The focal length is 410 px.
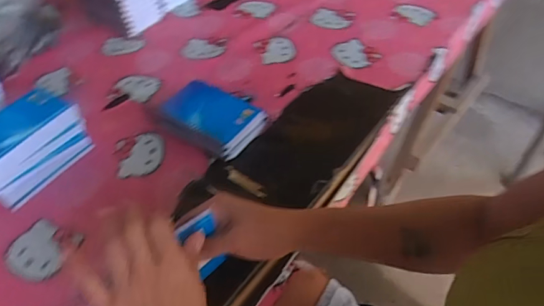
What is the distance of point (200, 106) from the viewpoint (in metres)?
0.582

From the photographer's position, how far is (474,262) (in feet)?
0.991

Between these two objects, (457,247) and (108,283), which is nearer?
(108,283)

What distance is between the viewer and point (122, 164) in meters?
0.562

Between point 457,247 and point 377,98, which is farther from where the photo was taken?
point 377,98

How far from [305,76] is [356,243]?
34.2 centimetres

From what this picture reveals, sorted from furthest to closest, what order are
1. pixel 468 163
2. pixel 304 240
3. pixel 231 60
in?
pixel 468 163
pixel 231 60
pixel 304 240

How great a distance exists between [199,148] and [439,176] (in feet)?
4.623

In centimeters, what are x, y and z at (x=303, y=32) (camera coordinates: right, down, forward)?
(5.9, -23.2, 79.1)

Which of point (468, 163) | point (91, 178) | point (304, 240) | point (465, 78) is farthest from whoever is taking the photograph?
point (465, 78)

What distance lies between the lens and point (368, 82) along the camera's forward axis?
2.239 feet

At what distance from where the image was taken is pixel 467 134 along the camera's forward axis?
2093 mm

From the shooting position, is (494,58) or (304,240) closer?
(304,240)

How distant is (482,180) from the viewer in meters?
1.751

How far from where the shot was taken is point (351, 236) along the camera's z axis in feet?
1.448

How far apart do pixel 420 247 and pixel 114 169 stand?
1.288 feet

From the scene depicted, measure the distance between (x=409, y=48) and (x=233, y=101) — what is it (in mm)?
354

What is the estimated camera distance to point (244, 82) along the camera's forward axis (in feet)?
2.251

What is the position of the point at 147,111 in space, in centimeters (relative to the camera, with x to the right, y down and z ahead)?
(-19.4, -6.5, 63.0)

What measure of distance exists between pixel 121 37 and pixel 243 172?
0.413 meters

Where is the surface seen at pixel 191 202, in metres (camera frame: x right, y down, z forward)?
(-0.104, 0.064, 0.524)

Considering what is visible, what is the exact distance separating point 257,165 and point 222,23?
0.382 metres

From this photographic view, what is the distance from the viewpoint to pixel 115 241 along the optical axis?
34.7 centimetres
